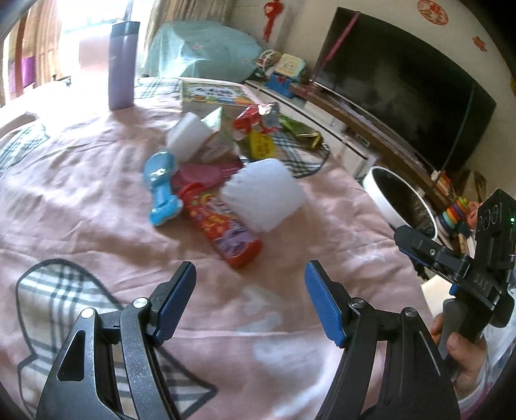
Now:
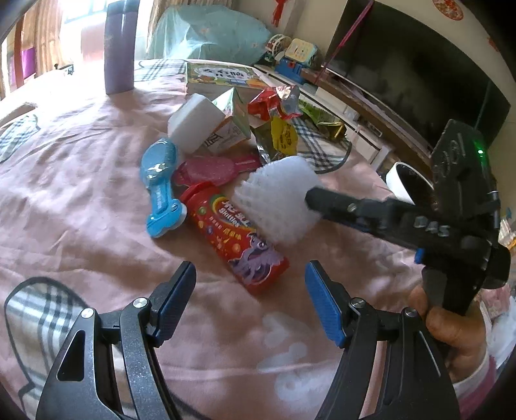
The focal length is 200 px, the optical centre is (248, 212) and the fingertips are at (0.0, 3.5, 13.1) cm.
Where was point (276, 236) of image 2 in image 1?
[252, 222]
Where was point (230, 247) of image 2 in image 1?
[215, 229]
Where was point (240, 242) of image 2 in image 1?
[223, 225]
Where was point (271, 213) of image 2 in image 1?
[250, 205]
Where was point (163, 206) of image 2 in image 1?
[164, 201]
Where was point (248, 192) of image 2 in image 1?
[231, 190]
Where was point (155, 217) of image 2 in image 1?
[156, 209]
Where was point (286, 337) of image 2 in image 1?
[262, 307]
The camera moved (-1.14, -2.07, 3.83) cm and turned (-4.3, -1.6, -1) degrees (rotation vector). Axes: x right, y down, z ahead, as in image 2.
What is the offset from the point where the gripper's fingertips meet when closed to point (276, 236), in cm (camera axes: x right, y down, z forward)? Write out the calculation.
Same point in image 1: (252, 222)
Lens distortion: small
Corrected for the turn = (252, 222) rotated by (4.3, 1.6, 1) degrees = (258, 207)
Parallax in y = 207 - 236 = -29 px
Pixels from centre = 207 - 212 = -5 px
Depth = (focal length · move down - pixels from centre · move ahead) / parallax = (200 · (-2.07) - (-5) · 3.83) / (-29) = (-414 - (-19.15)) / (-29) = -394.85 / (-29) = 13.6 cm
Right of the camera = (x - centre x) · depth / focal length = (276 - 248) · 13.6 / 200 = 1.9 cm
Down from the camera = (y - centre y) · depth / focal length = (236 - 212) · 13.6 / 200 = 1.6 cm
Offset = (right, down, depth) - fingertips = (1.9, 1.6, 13.6) - (0.0, 3.5, 13.1) = (1.9, -1.9, 0.5) cm
Would closing now pinch that exact spot? maybe
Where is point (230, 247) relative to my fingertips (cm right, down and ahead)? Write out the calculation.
Same point in image 1: (215, 229)
Lens distortion: small
Corrected for the turn = (215, 229) rotated by (4.3, 1.6, 1) degrees = (221, 213)
Parallax in y = 213 - 247 = -34 px
Pixels from centre = 213 - 212 = 1 px
Depth = (focal length · move down - pixels from centre · move ahead) / parallax = (200 · (-2.07) - 1 · 3.83) / (-34) = (-414 - 3.83) / (-34) = -417.83 / (-34) = 12.3 cm
Right of the camera = (x - centre x) · depth / focal length = (230 - 248) · 12.3 / 200 = -1.1 cm
Down from the camera = (y - centre y) · depth / focal length = (247 - 212) · 12.3 / 200 = 2.2 cm
Offset = (right, down, depth) - fingertips = (-1.1, 2.2, 12.3) - (0.0, 3.5, 13.1) = (-1.1, -1.3, -0.8) cm
Would closing now pinch that exact spot? maybe
